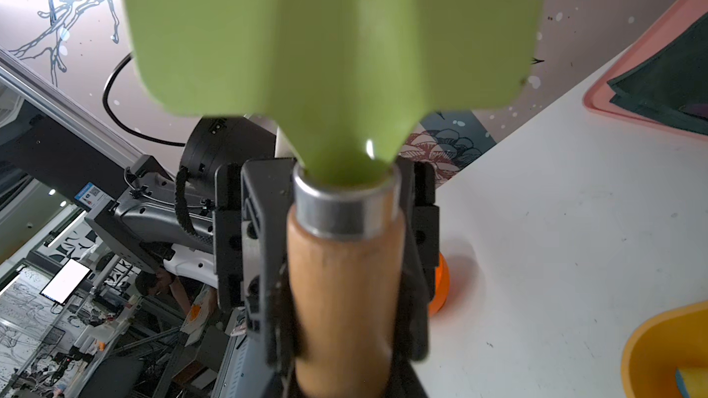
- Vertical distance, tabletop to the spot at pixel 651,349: 5 cm
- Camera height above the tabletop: 38 cm
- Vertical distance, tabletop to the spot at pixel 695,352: 3 cm
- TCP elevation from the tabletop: 32 cm
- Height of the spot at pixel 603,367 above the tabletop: 0 cm
